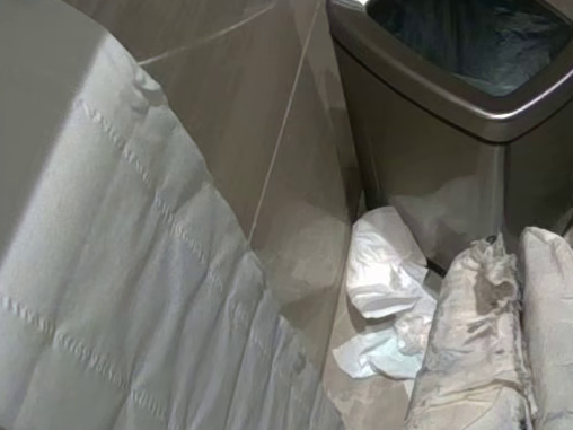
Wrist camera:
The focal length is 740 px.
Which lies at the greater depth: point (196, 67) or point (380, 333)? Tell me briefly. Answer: That's point (380, 333).
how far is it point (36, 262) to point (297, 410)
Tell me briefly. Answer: I get 0.223 meters.
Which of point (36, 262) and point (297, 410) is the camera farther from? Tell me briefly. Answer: point (297, 410)
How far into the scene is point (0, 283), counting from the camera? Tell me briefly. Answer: Around 0.180 meters.
